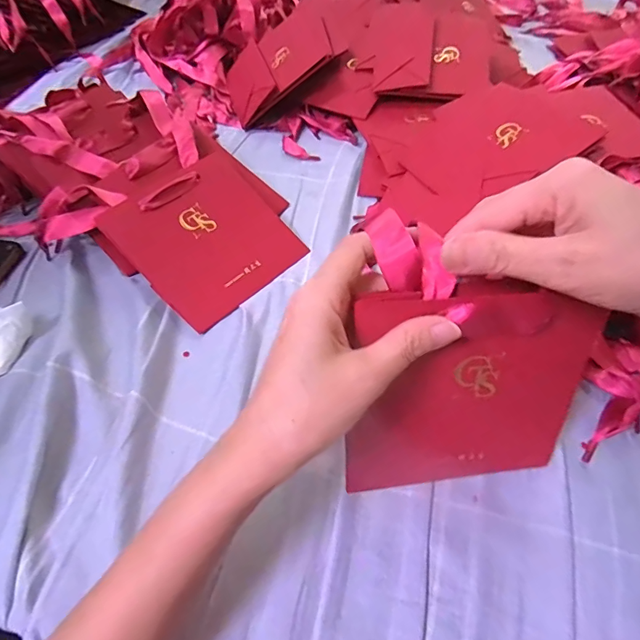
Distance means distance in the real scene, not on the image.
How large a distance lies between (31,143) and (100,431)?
28.4 centimetres

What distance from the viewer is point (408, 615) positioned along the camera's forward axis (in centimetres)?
24.4

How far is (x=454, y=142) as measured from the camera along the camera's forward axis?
45.3 centimetres

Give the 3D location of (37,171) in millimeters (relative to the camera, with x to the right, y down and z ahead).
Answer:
(-266, -140, 403)

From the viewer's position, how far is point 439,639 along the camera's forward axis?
0.780ft

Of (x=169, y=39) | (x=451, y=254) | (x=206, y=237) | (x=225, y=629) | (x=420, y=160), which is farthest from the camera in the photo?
(x=169, y=39)

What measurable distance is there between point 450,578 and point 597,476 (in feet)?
0.409

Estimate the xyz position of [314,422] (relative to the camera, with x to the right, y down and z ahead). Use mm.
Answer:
(-2, 44, 186)

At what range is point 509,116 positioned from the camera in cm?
43.2

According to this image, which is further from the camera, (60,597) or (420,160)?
(420,160)

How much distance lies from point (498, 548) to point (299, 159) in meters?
0.449

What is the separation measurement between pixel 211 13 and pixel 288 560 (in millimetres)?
722

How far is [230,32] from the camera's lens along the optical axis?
63.5 centimetres

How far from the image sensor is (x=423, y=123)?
494 mm

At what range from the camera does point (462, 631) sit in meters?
0.240

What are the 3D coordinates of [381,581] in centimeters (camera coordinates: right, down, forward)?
(3.7, 15.6, 25.4)

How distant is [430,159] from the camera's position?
18.00 inches

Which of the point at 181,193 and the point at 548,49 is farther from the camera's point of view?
the point at 548,49

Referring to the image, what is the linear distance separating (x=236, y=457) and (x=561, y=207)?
17.9 centimetres

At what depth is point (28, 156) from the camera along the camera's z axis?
398 mm

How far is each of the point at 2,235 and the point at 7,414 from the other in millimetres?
217

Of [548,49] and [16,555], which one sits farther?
[548,49]

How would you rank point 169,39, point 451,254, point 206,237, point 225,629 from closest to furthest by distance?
point 451,254, point 225,629, point 206,237, point 169,39
